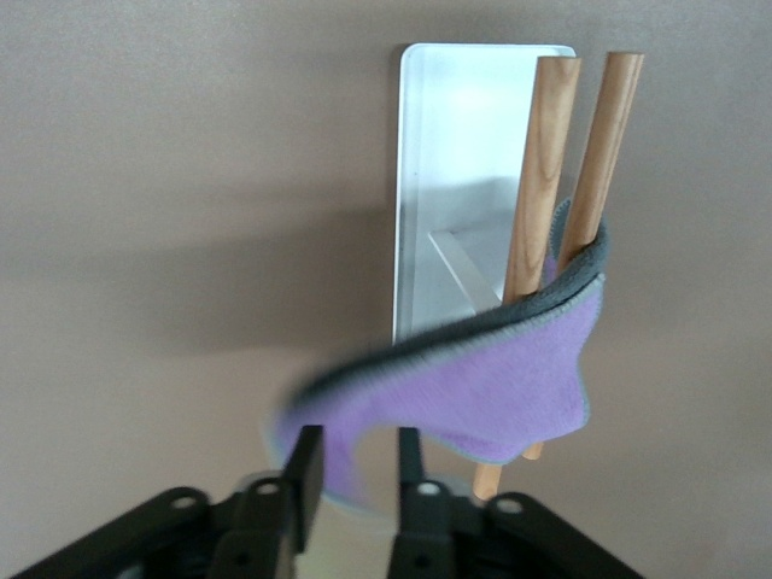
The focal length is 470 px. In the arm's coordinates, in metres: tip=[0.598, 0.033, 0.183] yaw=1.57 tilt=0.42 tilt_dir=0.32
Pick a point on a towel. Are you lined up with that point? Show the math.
Towel: pixel (495, 386)
Where the gripper would land: (350, 386)
Error right in the picture ~ 0.067 m
Error up in the picture ~ -0.009 m
Picture right, in the arm's axes = (cos(yaw), sin(yaw)) = (cos(1.57), sin(1.57)) = (0.001, 1.000)
Picture up, in the arm's axes = (-sin(yaw), cos(yaw)) = (-1.000, 0.001)
Move = error right * picture right + error up * picture up = 0.067 * (0.001, 1.000) + (-0.009) * (-1.000, 0.001) = (0.009, 0.067) m
New position = tip + move = (0.598, 0.033) + (0.009, 0.067) = (0.607, 0.100) m
Length of the move = sqrt(0.009**2 + 0.067**2) = 0.068 m
Lined up (within 0.02 m)? 0.068 >= 0.02, so no
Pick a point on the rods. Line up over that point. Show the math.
Rods: pixel (543, 158)
Where the gripper would land: (350, 386)
Error right in the picture ~ 0.079 m
Error up in the picture ~ 0.094 m
Picture right, in the arm's axes = (cos(yaw), sin(yaw)) = (cos(1.57), sin(1.57)) = (0.001, 1.000)
Picture up, in the arm's axes = (-sin(yaw), cos(yaw)) = (-1.000, 0.001)
Move = error right * picture right + error up * picture up = 0.079 * (0.001, 1.000) + 0.094 * (-1.000, 0.001) = (-0.094, 0.079) m
New position = tip + move = (0.598, 0.033) + (-0.094, 0.079) = (0.504, 0.112) m
Length of the move = sqrt((-0.094)**2 + 0.079**2) = 0.123 m
Already lined up (within 0.02 m)? 0.123 >= 0.02, so no
